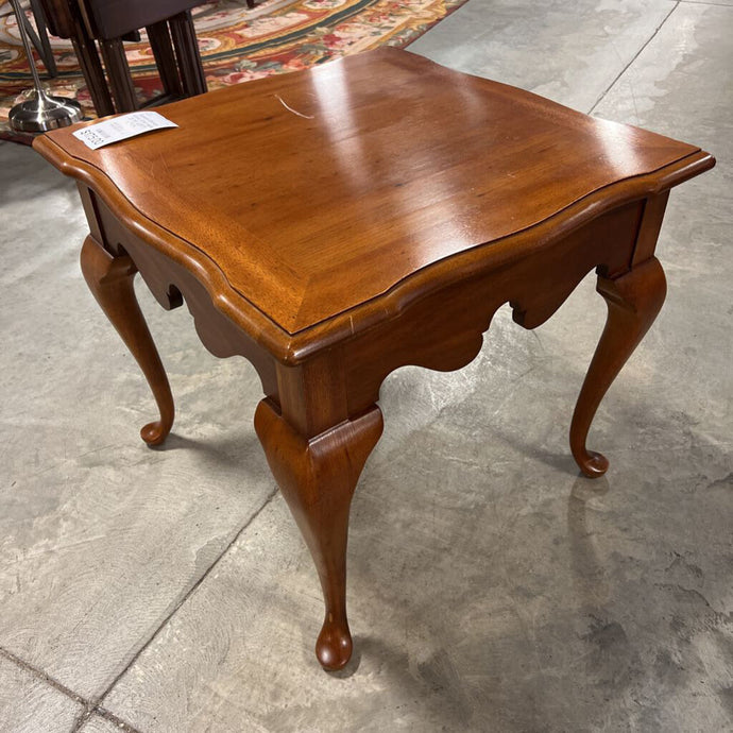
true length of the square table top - 77 cm.
